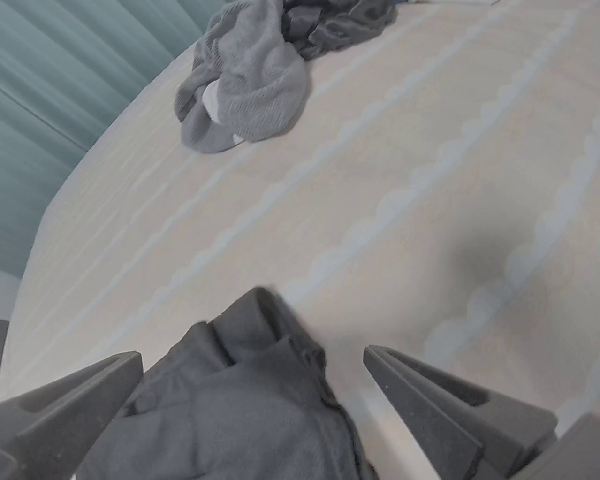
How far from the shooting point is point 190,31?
3.052 feet

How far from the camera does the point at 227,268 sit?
18.4 cm

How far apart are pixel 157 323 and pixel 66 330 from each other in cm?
25.3

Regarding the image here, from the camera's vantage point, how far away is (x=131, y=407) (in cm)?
14.1

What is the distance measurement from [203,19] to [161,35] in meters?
0.239

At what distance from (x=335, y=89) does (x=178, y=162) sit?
22.1 centimetres

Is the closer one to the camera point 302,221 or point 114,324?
point 302,221

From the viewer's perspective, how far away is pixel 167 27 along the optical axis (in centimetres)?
85.8

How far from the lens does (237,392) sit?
12.3 centimetres

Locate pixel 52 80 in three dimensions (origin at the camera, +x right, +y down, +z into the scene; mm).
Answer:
(-1236, -854, 687)

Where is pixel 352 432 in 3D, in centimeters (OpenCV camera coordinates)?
(3.0, 9.5, 10.5)

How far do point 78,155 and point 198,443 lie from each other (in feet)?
5.584

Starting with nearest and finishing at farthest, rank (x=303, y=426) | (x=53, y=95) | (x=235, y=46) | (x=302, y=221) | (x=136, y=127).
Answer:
1. (x=303, y=426)
2. (x=302, y=221)
3. (x=235, y=46)
4. (x=136, y=127)
5. (x=53, y=95)

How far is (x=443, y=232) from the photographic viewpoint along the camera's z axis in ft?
0.439

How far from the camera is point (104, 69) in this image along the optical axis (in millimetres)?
825

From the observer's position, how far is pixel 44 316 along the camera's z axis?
32.4 cm

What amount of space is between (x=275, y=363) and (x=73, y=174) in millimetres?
1303

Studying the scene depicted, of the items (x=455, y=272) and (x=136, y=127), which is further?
(x=136, y=127)

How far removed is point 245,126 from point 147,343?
22.8cm

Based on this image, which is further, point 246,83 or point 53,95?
point 53,95

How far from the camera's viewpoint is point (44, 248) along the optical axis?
0.543 meters

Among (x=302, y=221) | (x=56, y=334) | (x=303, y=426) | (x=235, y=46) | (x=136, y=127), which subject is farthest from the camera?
(x=136, y=127)

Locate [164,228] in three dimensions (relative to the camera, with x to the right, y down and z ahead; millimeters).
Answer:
(-150, -12, 244)
